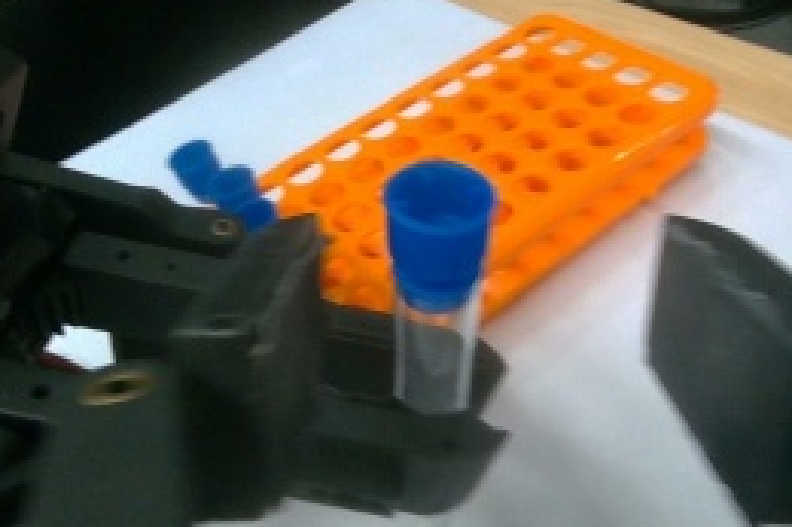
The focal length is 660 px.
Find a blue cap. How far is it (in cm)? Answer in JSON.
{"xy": [440, 196], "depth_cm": 9.5}
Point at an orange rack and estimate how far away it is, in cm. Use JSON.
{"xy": [565, 111], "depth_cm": 32.3}
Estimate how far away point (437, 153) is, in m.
0.316
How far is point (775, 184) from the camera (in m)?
0.326
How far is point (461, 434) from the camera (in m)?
0.118
